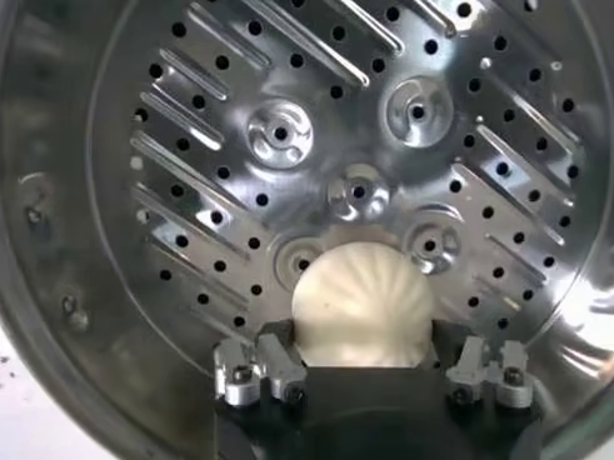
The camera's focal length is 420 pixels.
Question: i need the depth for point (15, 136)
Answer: 0.174 m

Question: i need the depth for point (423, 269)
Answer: 0.228 m

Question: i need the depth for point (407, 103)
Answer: 0.205 m

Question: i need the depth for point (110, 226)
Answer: 0.232 m

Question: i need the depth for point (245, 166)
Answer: 0.222 m

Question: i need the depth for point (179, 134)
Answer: 0.220 m

